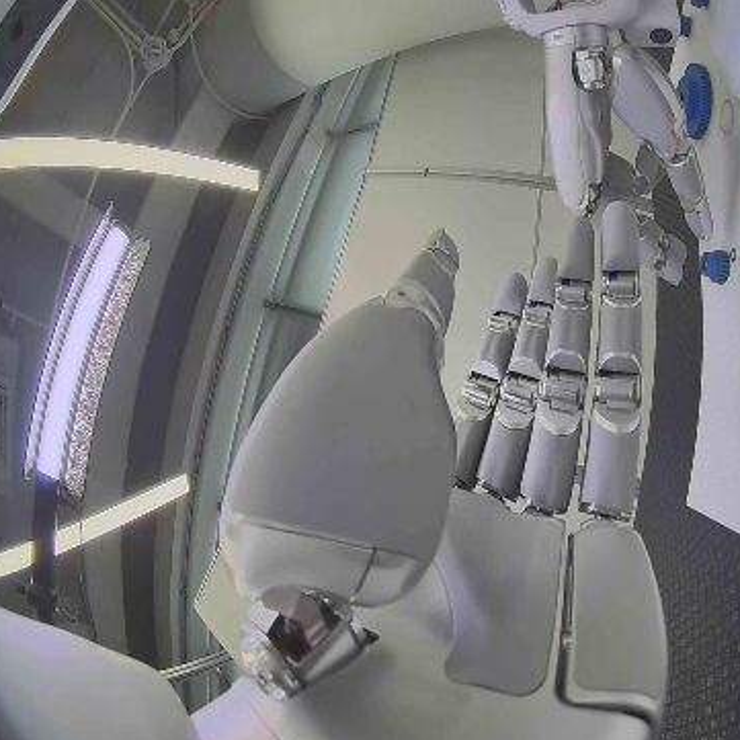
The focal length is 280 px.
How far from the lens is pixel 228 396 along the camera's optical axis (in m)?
1.866

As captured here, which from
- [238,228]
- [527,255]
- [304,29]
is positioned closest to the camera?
[527,255]

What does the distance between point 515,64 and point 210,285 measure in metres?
2.192

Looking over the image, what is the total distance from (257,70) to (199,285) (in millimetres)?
1256

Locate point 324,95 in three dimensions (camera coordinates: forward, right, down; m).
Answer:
(1.626, -0.398, -1.572)

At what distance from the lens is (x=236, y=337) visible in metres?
1.802

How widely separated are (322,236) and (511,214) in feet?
3.848

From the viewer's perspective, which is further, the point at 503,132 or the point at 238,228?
the point at 238,228

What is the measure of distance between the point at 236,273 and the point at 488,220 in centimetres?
153.8

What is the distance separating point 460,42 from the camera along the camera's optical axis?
1.148 m

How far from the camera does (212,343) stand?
1696mm

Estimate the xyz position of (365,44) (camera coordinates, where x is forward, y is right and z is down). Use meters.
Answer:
(1.196, -0.098, -1.529)

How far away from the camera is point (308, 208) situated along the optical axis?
1807 millimetres

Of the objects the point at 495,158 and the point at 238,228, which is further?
the point at 238,228

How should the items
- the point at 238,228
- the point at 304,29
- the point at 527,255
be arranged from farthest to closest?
1. the point at 238,228
2. the point at 304,29
3. the point at 527,255

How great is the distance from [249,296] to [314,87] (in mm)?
1248

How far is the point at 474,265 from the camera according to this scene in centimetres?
104.1

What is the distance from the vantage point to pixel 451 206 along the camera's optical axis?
1115mm

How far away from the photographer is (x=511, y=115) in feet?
3.212

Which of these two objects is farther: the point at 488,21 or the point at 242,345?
the point at 242,345

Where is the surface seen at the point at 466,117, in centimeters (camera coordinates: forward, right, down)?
(110.3, 45.6, -102.0)

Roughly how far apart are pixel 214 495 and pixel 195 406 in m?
0.585

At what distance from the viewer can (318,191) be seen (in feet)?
5.836
